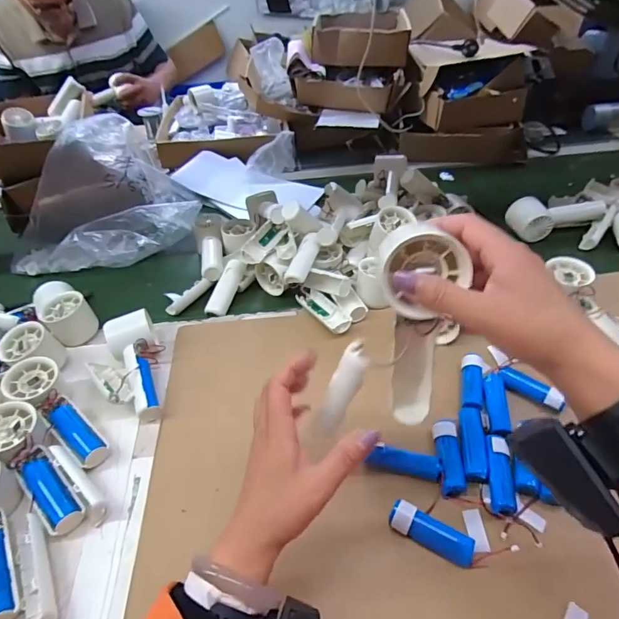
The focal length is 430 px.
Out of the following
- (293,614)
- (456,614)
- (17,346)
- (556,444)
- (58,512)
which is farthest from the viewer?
(17,346)

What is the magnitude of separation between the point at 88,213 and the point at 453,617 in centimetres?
74.1

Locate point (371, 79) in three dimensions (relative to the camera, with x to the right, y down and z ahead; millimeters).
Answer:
(140, -522, 990)

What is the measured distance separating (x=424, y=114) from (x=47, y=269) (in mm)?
795

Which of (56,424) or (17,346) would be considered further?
(17,346)

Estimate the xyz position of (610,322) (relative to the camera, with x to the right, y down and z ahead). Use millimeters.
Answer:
(363, 16, 529)

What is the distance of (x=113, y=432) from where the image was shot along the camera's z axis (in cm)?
49.2

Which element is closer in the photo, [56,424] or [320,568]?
[320,568]

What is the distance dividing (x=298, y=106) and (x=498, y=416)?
0.81m

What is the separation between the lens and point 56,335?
560 mm

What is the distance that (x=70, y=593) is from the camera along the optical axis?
0.38 metres

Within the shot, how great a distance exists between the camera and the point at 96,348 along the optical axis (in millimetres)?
582

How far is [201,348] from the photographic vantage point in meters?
0.57

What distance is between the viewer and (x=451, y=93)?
88.2cm

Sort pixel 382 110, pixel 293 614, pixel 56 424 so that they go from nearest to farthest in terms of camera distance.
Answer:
pixel 293 614 < pixel 56 424 < pixel 382 110

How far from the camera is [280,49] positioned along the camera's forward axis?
1026mm

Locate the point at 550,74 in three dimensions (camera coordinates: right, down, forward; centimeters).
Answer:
(52.2, -51.1, 95.4)

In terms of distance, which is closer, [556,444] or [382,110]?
[556,444]

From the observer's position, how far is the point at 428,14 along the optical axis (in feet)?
7.56

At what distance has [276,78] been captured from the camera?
1.00 m

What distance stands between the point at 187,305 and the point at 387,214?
32.0cm

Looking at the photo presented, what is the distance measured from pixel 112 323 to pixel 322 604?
1.257ft

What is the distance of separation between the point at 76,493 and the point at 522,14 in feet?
3.90
